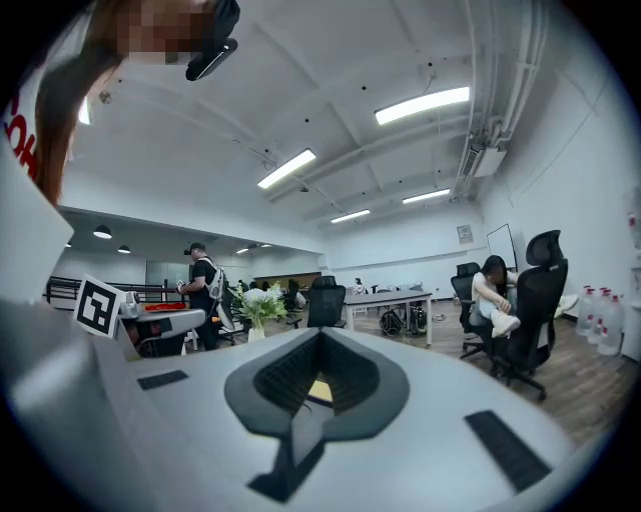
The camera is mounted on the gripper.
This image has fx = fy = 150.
depth offset the spot at (325, 236) relative to the spot at (357, 151): 12 ft
nearer the camera, the spot at (301, 206) or the spot at (234, 210): the spot at (234, 210)
range the spot at (301, 206) to the spot at (251, 159): 7 ft
the spot at (251, 159) vs the spot at (374, 277) nearer: the spot at (251, 159)
depth of the spot at (336, 324): 5 ft
